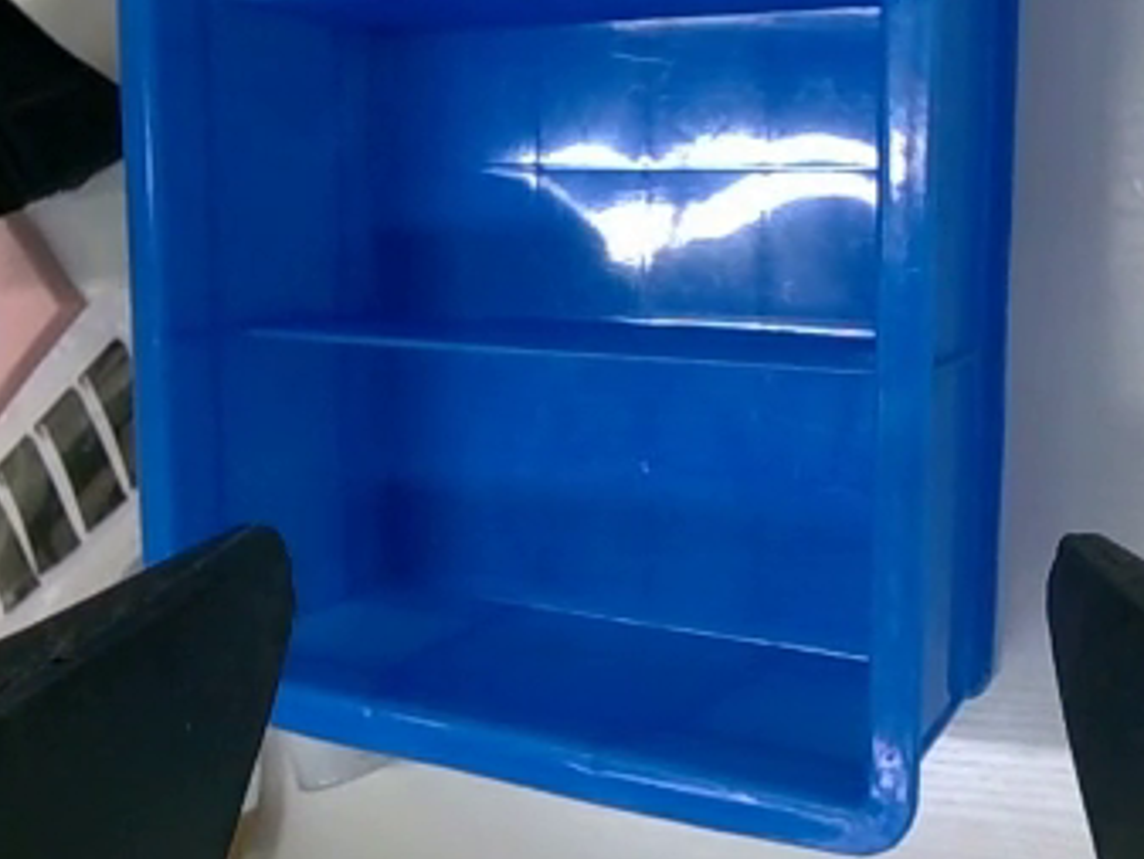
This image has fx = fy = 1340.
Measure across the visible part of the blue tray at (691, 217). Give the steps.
True size ≈ 20.2 cm
Endpoints: (134, 217), (1006, 217)
Size in pixels = 1006 − 134 = 872 px
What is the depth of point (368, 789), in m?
0.416
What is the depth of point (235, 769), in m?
0.136
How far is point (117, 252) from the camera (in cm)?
43.6
